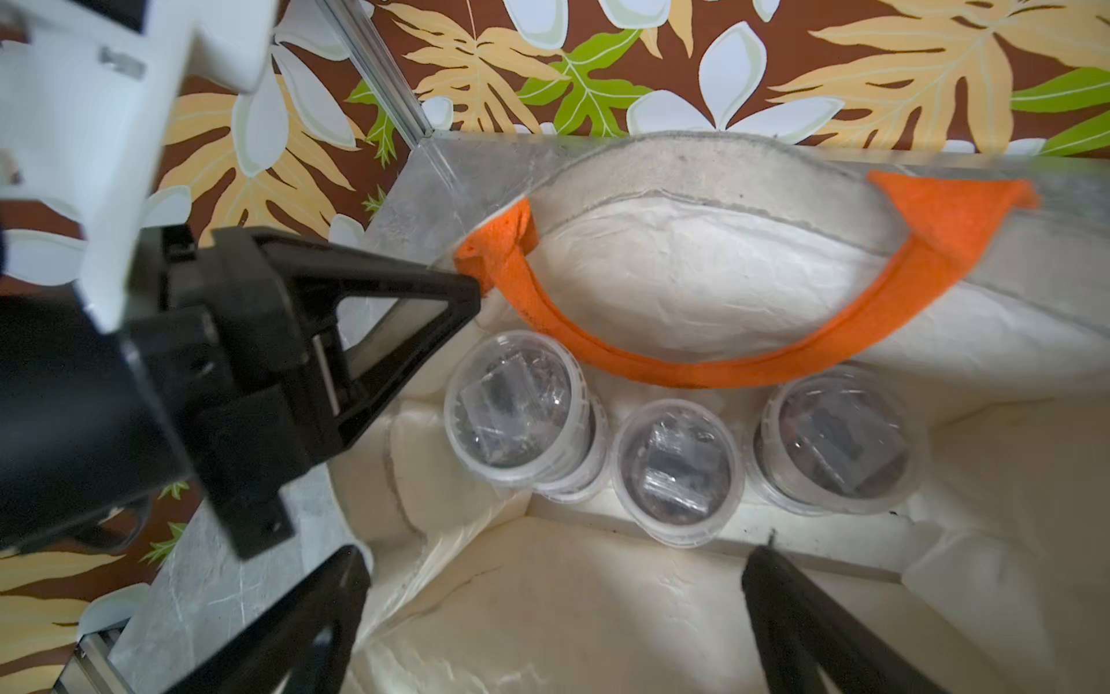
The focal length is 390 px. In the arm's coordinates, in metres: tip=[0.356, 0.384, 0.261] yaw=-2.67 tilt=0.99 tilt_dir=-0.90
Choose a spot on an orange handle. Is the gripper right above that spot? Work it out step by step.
Orange handle: pixel (954, 213)
Where the gripper would land: (640, 570)
Offset right in the picture ≈ 0.110 m
Offset up in the picture ≈ 0.079 m
Picture right, in the arm's axes = (cos(yaw), sin(yaw)) = (cos(-2.67), sin(-2.67)) = (-0.891, -0.454)
Picture up, in the arm's axes = (-sin(yaw), cos(yaw)) = (0.454, -0.891)
Move = offset right × picture right + offset up × picture up = 0.110 × (-0.891, -0.454) + 0.079 × (0.454, -0.891) = (-0.062, -0.120) m
New position = tip + move = (0.356, 0.384) + (-0.062, -0.120) = (0.294, 0.264) m
Length of the move = √((-0.062)² + (-0.120)²) = 0.135 m
Lined up (within 0.02 m)? 0.135 ≥ 0.02, so no
